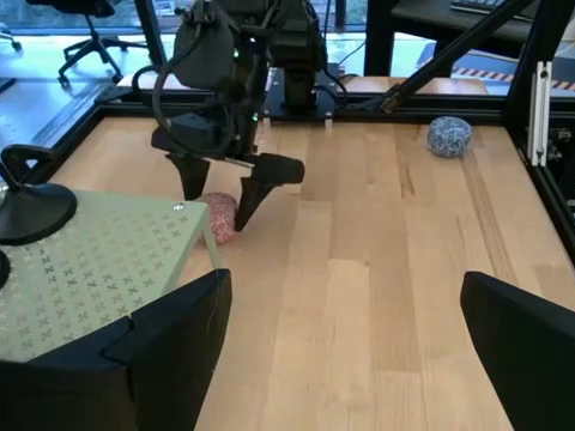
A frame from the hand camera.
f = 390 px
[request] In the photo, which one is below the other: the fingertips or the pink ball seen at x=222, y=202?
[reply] The fingertips.
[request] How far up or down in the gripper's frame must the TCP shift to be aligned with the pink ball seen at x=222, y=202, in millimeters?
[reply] Down by 90 millimeters.
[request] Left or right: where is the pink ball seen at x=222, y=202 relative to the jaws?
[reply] Left.
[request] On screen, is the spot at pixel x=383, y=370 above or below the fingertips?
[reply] Below.
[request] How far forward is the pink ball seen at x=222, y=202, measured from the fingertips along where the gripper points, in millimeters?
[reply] ~362 millimeters.
